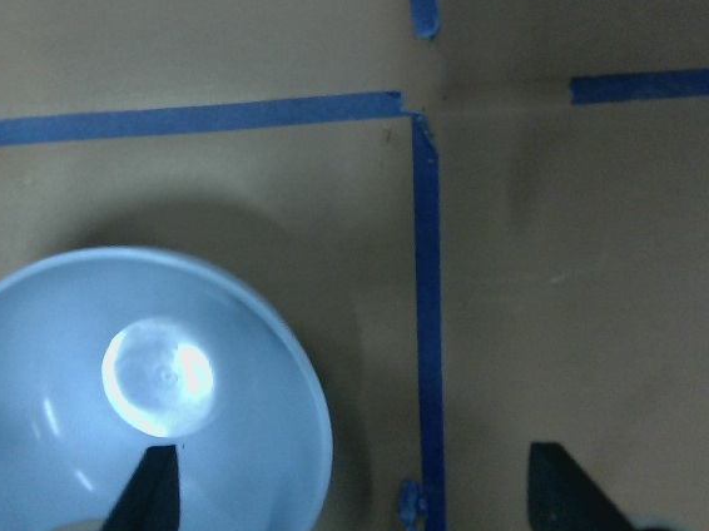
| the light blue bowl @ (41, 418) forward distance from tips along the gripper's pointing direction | 6.8 cm |
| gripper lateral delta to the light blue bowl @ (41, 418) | left: 11.9 cm |
